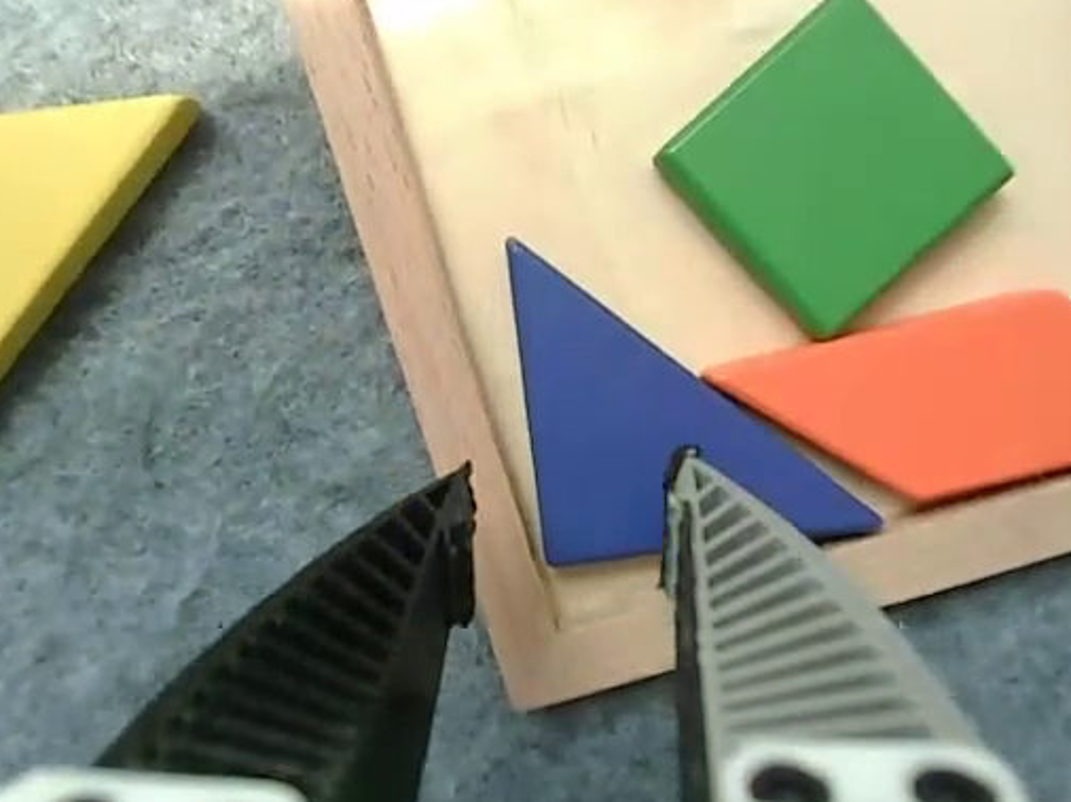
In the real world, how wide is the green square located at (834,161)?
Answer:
3.5cm.
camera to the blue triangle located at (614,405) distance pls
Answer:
13.4cm.
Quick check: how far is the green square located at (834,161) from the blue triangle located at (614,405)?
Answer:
4.5cm.
